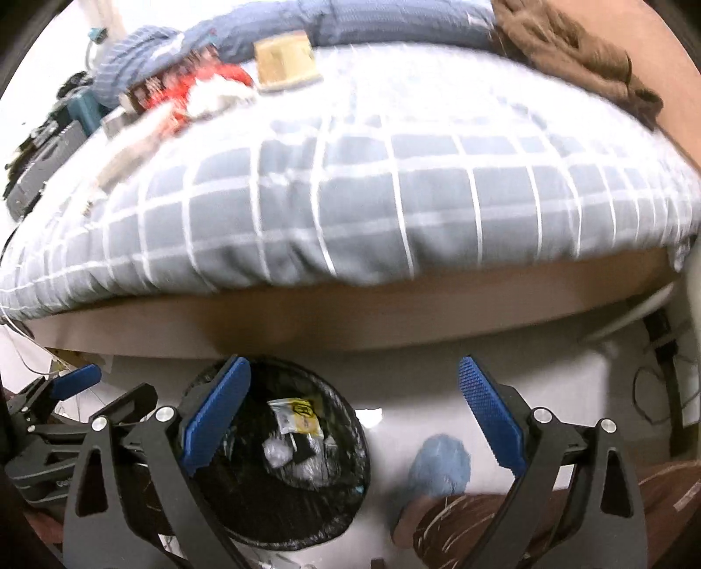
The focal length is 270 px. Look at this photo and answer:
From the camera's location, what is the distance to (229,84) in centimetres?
20.5

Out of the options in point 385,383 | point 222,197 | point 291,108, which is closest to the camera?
point 222,197

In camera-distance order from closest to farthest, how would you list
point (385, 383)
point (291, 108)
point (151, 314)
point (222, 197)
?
point (222, 197) → point (291, 108) → point (151, 314) → point (385, 383)

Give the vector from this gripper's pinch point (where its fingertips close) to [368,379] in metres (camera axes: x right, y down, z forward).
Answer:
(0.024, 0.173, 0.445)

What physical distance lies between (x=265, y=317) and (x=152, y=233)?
14.0 cm

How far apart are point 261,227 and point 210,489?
1.310 feet

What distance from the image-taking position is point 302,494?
1.299 feet

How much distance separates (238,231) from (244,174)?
0.038 metres

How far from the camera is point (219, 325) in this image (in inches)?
10.60

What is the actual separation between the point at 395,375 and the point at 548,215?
1.622ft

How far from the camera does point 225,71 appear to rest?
0.231m

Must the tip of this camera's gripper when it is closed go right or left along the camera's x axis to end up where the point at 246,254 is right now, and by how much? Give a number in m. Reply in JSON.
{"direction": "left", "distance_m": 0.071}

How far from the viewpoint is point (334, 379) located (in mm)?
578

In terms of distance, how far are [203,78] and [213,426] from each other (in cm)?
32.8

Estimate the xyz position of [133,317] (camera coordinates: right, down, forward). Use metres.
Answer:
(-0.271, 0.039, 0.243)

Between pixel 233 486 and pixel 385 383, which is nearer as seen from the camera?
pixel 233 486

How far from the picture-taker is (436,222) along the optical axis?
157 mm

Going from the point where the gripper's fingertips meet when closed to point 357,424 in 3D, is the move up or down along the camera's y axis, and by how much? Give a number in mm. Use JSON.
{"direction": "down", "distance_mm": 132}

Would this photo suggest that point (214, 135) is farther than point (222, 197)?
Yes

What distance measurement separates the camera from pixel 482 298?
0.265 meters

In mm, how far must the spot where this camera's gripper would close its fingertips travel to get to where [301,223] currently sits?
86

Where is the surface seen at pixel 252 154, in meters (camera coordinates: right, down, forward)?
(-0.070, -0.087, 0.155)

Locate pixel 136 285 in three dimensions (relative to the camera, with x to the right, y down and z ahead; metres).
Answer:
(-0.179, 0.000, 0.165)

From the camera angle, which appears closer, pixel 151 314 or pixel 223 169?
pixel 223 169

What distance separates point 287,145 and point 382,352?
1.708 feet

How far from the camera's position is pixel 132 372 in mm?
587

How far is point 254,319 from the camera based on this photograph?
10.35 inches
